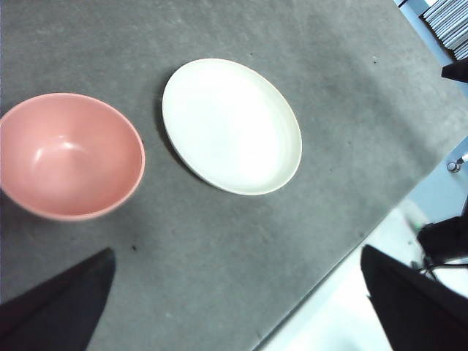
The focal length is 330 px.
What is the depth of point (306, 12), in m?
0.67
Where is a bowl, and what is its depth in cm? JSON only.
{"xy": [72, 153], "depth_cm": 34.0}
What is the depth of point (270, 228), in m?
0.42
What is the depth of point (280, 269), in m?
0.40
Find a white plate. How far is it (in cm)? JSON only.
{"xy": [232, 128], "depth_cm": 45.2}
